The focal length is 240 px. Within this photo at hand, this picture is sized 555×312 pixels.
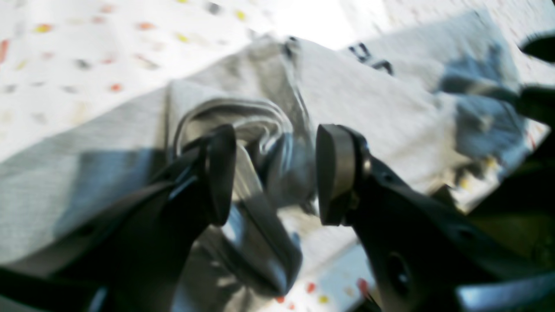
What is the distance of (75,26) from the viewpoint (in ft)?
0.53

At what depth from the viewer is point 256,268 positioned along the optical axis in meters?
0.15

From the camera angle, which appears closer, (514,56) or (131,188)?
(131,188)

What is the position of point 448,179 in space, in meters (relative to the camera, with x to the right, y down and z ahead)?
(0.157, 0.019, 0.220)

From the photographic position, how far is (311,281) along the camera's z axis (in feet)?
0.57

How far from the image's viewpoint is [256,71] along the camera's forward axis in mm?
176

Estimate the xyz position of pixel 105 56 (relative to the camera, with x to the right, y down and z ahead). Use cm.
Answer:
(-12.3, -7.1, 16.3)

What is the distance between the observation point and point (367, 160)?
3.25 inches

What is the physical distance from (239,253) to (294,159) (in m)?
0.07

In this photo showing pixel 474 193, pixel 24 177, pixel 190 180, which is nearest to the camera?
pixel 190 180

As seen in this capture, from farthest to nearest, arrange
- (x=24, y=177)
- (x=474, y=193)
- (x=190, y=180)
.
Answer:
(x=474, y=193) → (x=24, y=177) → (x=190, y=180)

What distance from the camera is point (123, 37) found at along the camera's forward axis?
168mm

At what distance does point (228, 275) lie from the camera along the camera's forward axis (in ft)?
0.48

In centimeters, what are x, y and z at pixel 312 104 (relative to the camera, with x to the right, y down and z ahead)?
(2.3, -4.0, 17.4)

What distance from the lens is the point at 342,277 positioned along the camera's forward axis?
0.589ft

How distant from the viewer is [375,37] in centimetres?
23.0

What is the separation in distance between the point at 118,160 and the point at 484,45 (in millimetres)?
399

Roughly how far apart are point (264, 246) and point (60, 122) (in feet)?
0.50

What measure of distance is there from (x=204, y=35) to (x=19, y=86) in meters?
0.12

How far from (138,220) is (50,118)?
0.15 meters

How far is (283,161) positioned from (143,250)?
0.11 metres

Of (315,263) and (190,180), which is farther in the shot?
(315,263)

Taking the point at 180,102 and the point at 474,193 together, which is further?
the point at 474,193
